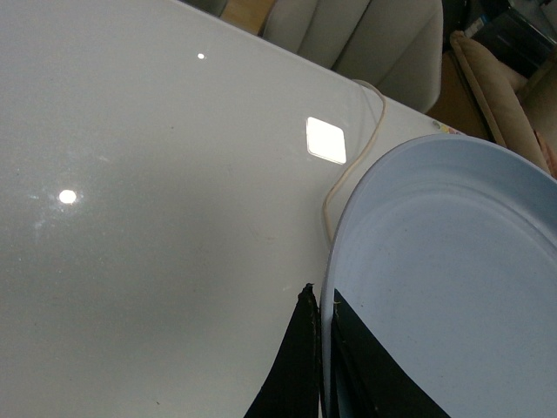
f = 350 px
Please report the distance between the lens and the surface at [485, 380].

about 0.124 m

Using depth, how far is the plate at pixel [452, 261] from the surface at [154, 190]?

about 0.329 m

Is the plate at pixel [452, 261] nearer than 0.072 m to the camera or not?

no

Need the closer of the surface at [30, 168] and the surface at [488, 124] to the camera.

the surface at [30, 168]

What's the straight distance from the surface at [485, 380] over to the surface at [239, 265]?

about 0.302 m

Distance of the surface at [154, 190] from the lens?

about 0.392 m

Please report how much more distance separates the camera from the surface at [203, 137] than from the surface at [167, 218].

about 0.078 m

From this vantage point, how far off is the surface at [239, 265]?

about 0.402 m

